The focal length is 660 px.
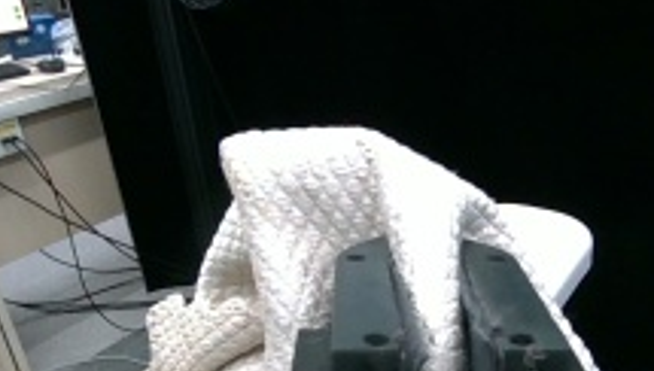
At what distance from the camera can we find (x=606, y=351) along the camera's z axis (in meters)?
1.219

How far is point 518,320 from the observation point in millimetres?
81

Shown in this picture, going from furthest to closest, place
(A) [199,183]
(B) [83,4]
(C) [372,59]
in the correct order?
(A) [199,183], (B) [83,4], (C) [372,59]

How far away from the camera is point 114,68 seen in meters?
1.527

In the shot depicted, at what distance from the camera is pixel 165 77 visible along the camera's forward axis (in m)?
1.576

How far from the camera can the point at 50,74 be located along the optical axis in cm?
181.8

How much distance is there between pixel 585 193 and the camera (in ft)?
3.746

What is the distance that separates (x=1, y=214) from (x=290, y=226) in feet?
5.753

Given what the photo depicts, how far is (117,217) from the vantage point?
190.9 cm

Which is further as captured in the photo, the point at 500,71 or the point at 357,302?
the point at 500,71

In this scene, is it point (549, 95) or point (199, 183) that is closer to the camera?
point (549, 95)

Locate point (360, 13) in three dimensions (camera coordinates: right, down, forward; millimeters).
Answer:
(67, -327, 1306)

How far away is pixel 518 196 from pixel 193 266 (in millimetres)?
934

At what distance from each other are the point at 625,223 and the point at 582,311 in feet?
0.679

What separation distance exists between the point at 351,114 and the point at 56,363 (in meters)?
1.134

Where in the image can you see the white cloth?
(333, 250)

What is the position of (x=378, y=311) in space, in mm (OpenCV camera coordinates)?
(7, 16, 84)

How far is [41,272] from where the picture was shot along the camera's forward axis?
2.324m
